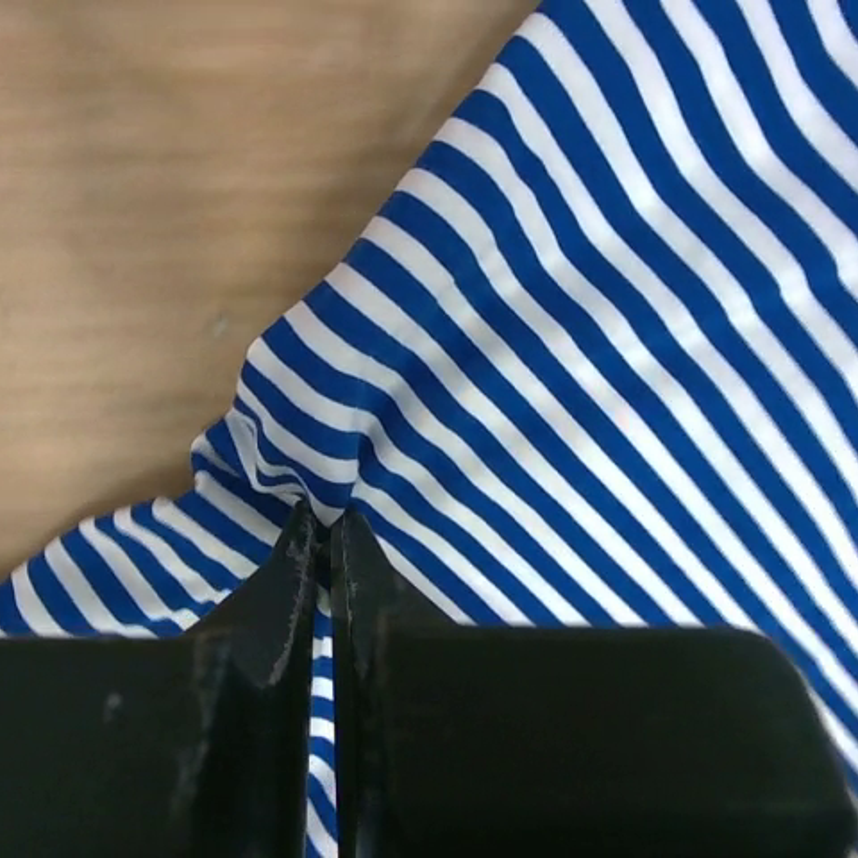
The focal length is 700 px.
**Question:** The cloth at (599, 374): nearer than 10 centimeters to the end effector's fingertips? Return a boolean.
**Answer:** true

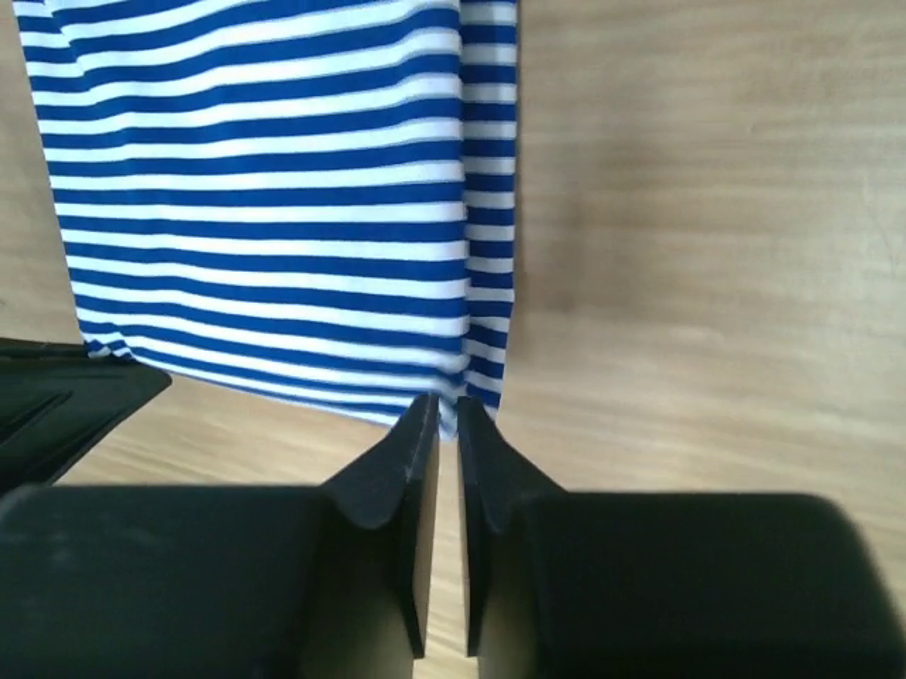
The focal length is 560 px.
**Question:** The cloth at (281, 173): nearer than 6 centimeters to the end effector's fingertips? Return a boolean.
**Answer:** false

